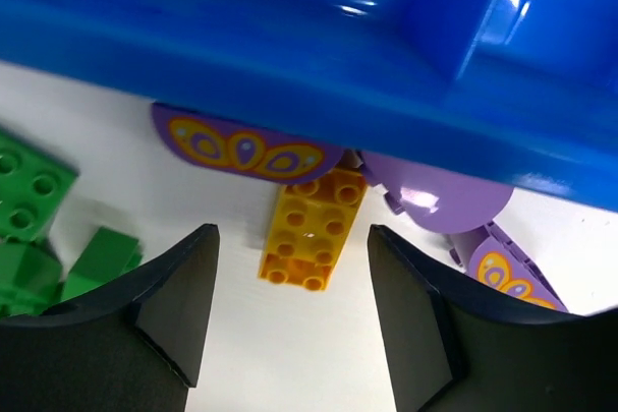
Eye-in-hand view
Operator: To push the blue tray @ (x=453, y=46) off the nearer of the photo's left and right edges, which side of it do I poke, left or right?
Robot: Left.
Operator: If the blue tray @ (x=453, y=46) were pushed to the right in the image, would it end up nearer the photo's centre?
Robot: No.
